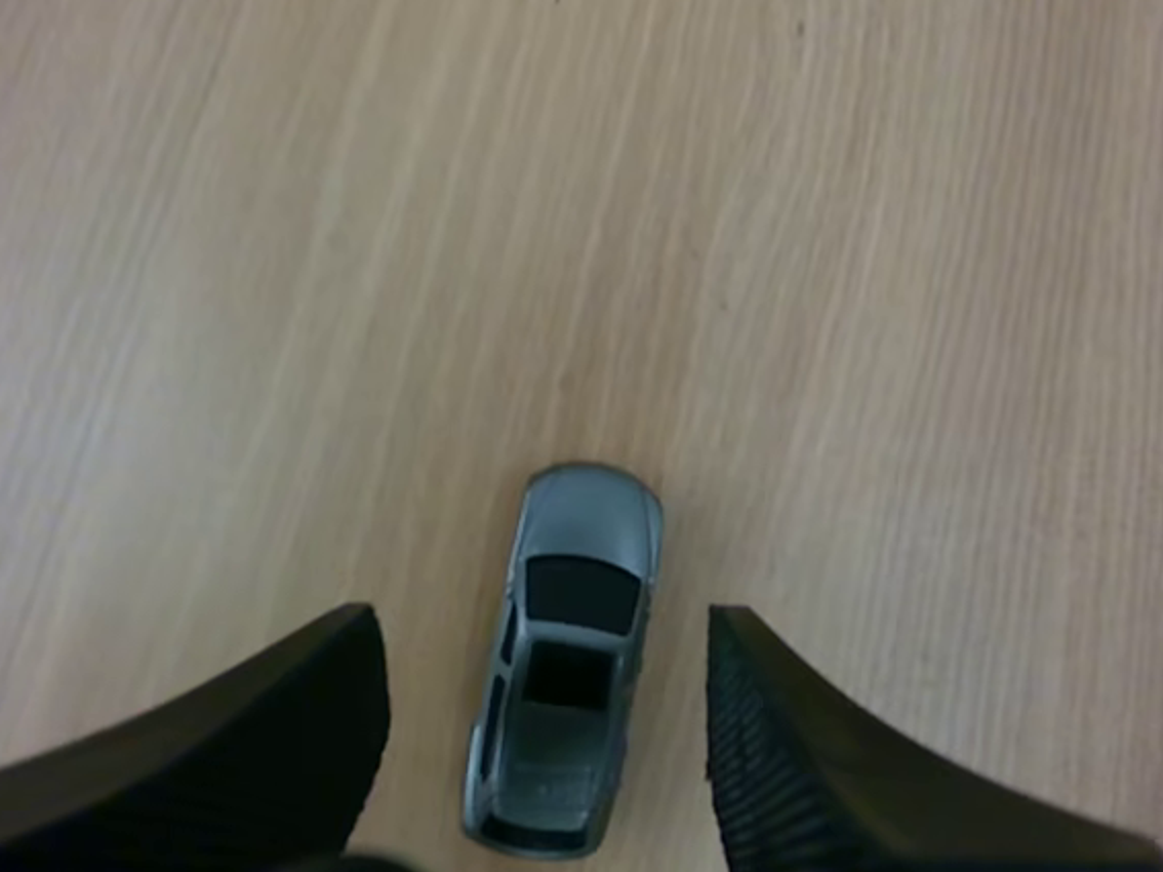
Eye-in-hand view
lens-to-car distance:
0.129 m.
object width the car:
0.025 m.
object length the car:
0.066 m.
